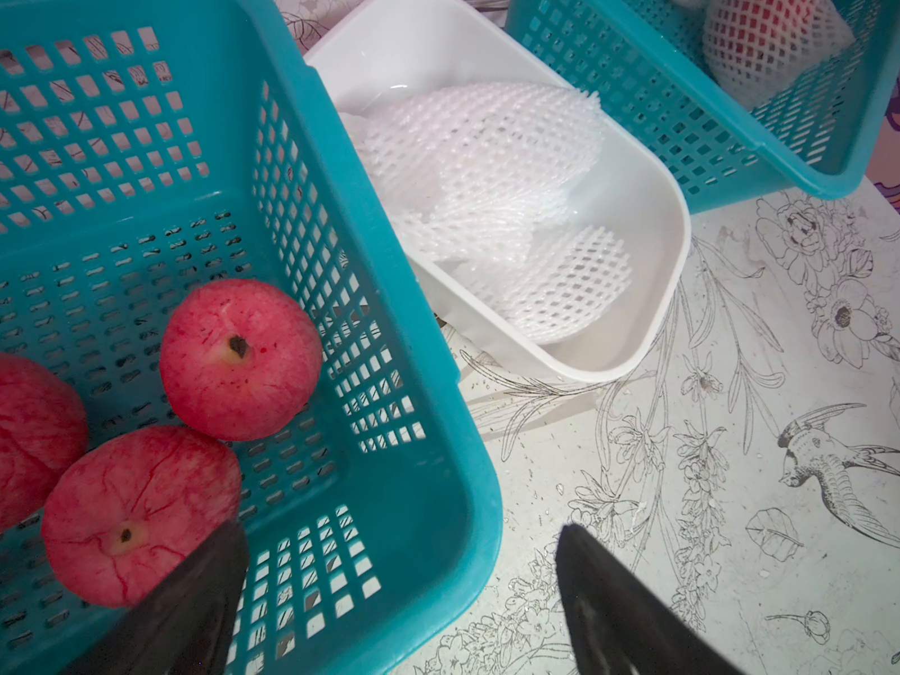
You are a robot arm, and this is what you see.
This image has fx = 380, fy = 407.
1. Relative to the gripper, where exactly is the white tray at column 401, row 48: left/right, above/below, ahead/behind?
2 millimeters left, 134 millimeters up and 256 millimeters forward.
2. How much further along its pointing direction must the tool tip go to reach the level of the bare red apple at column 147, row 495?
39 millimeters.
3. can u tell if the bare red apple at column 147, row 495 is left or right of gripper
Left.
